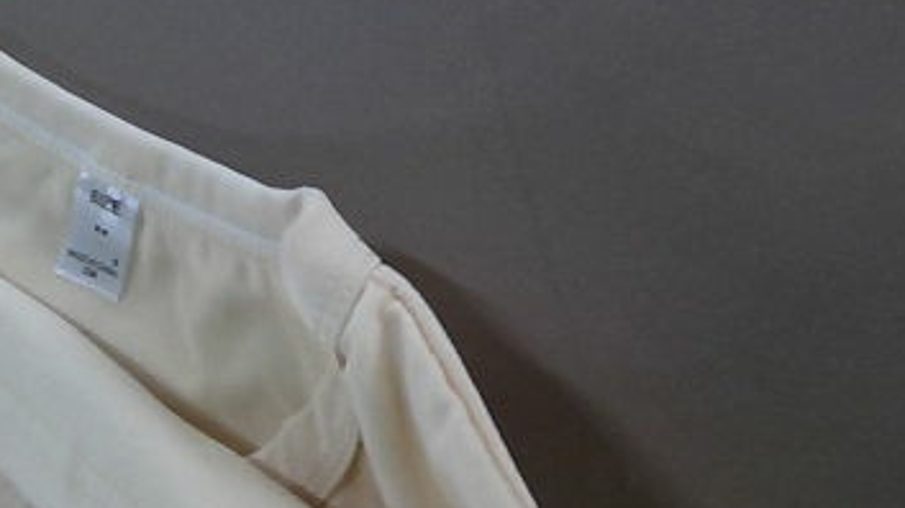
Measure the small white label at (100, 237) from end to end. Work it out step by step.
True span ≈ 2.4 cm
Edges: (87, 288), (114, 186)
Apparent span = √((114 − 87)² + (288 − 186)²) = 106 px
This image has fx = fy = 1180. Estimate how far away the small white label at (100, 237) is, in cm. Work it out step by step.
Distance = focal length × true span / apparent span = 1180 × 2.4 / 106 = 26.7 cm
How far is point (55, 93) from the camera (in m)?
0.277
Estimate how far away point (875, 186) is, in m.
0.222
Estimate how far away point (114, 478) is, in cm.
24.6
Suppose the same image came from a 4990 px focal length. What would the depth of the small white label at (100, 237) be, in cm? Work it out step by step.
Distance = focal length × true span / apparent span = 4990 × 2.4 / 106 = 113.0 cm
